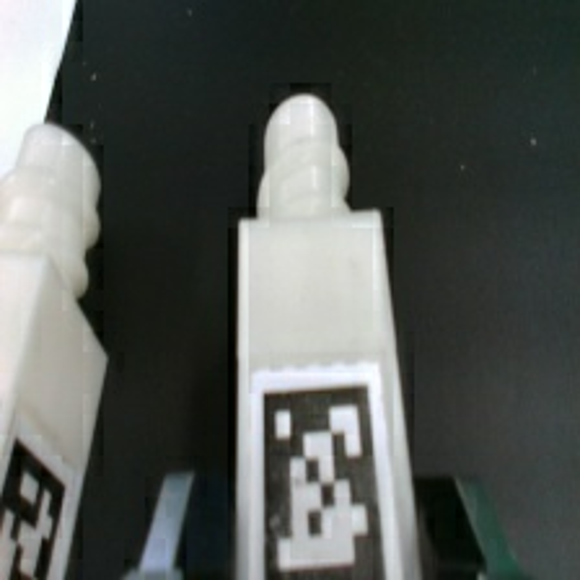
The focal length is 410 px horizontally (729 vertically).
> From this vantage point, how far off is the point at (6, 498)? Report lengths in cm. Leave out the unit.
7.8
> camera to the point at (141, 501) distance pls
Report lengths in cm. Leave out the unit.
10.2
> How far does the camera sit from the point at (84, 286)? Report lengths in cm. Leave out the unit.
10.5
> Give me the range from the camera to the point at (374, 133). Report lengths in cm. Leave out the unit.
13.4
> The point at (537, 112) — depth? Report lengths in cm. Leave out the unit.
13.4
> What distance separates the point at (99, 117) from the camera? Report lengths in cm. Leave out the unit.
14.0
